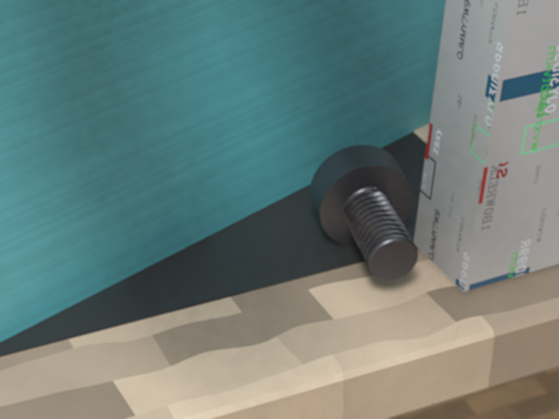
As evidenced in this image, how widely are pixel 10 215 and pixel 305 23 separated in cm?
14.7

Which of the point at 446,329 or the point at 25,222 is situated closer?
the point at 25,222

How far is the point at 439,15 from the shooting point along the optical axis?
64.8 cm

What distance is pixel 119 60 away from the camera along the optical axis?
20.15 inches

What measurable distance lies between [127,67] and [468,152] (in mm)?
130

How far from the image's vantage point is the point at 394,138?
664 mm

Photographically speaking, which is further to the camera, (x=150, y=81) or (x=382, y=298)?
(x=382, y=298)

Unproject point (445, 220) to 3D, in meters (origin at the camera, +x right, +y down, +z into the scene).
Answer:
(0.064, 0.004, 0.571)

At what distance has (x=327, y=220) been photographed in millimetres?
582

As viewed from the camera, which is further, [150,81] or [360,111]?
[360,111]

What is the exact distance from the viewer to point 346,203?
0.58 metres

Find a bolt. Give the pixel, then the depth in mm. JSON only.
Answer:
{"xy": [367, 207], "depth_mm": 569}

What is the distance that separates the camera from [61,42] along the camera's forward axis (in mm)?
488

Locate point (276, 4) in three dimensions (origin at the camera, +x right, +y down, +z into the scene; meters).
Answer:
(-0.001, -0.078, 0.562)

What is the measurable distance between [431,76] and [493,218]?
12.5cm

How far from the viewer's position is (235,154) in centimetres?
58.3

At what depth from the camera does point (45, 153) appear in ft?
1.66
